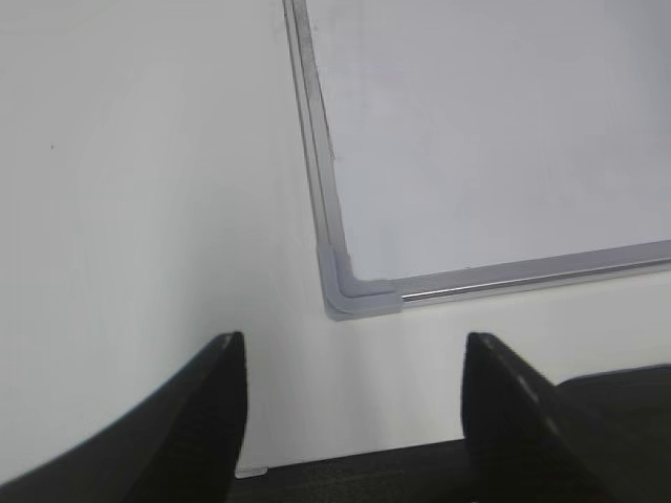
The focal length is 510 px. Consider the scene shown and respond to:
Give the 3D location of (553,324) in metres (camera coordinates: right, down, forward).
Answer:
(0.136, 0.056, 0.324)

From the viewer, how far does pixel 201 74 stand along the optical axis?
1.357 feet

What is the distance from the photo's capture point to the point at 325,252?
344 mm

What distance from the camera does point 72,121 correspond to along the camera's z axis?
400 millimetres

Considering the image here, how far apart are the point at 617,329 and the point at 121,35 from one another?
1.422ft

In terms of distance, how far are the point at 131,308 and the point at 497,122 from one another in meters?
0.287

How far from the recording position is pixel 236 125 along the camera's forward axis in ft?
1.288

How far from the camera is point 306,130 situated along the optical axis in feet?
1.264

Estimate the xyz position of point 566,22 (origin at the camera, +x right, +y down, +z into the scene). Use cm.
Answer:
(18.4, -16.9, 41.6)

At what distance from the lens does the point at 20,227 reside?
0.365m

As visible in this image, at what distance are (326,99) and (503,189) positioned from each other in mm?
148

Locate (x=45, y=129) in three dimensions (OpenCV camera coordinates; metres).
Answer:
(-0.222, -0.080, 0.398)

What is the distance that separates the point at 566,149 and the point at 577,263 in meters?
0.087

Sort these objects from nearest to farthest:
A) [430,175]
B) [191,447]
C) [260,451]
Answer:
[191,447]
[260,451]
[430,175]

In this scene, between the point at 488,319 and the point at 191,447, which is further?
the point at 488,319

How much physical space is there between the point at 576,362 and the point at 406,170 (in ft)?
0.540

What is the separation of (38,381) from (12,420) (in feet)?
0.083

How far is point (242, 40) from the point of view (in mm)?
426

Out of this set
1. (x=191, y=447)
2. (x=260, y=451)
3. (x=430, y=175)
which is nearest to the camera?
(x=191, y=447)

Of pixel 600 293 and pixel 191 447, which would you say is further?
pixel 600 293

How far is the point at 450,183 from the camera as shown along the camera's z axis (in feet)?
1.188

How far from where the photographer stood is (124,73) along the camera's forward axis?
0.418 metres

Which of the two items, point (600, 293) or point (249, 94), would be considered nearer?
point (600, 293)
